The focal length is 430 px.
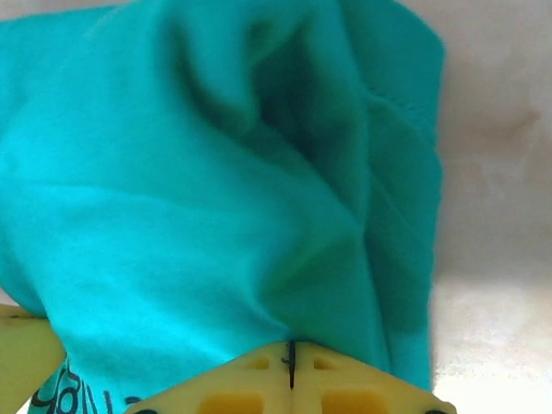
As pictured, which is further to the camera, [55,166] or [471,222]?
[55,166]

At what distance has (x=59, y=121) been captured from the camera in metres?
0.14

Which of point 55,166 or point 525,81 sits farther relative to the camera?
point 55,166

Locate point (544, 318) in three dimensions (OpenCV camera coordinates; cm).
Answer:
(6.7, 2.8, 10.2)

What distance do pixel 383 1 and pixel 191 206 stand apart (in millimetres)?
73

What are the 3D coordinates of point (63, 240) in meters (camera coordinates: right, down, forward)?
(-0.075, 0.012, 0.151)

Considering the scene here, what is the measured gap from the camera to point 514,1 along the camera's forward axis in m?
0.09

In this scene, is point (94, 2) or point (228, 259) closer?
point (228, 259)

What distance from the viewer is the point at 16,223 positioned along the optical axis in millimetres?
164

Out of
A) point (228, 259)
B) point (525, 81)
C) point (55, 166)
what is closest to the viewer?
point (525, 81)

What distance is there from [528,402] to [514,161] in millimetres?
63

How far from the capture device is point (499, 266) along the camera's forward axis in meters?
0.10

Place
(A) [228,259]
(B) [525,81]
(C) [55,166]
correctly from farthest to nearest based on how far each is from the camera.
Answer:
(C) [55,166], (A) [228,259], (B) [525,81]

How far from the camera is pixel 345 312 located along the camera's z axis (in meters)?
0.11

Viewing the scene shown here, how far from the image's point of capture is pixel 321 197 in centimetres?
10.6

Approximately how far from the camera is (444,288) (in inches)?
4.40

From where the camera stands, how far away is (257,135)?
0.366 ft

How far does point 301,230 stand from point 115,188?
2.49 inches

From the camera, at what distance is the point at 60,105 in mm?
134

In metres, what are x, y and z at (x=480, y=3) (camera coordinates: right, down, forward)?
(0.048, -0.048, 0.096)

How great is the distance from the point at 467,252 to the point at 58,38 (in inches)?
5.70

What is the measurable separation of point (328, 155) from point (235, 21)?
40mm

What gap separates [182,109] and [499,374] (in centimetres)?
10.9
